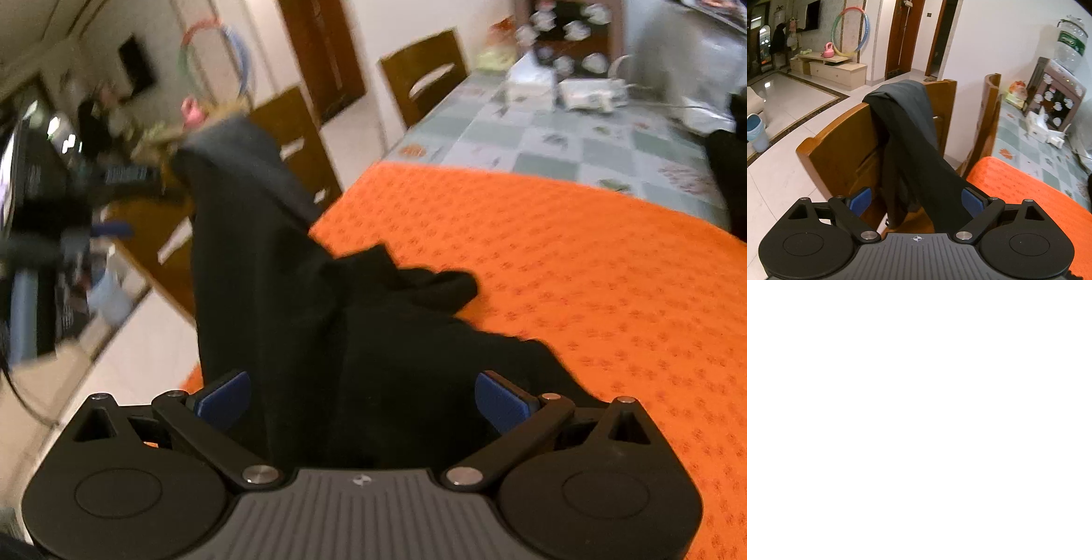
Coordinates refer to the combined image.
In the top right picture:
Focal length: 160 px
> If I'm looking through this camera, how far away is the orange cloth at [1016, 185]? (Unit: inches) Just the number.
13.6
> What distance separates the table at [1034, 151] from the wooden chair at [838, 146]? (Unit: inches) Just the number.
23.9
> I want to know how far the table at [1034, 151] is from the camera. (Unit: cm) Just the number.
48.5
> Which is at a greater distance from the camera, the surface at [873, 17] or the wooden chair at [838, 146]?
surface at [873, 17]
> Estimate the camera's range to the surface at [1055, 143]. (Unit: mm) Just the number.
542
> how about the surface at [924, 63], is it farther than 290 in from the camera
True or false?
false
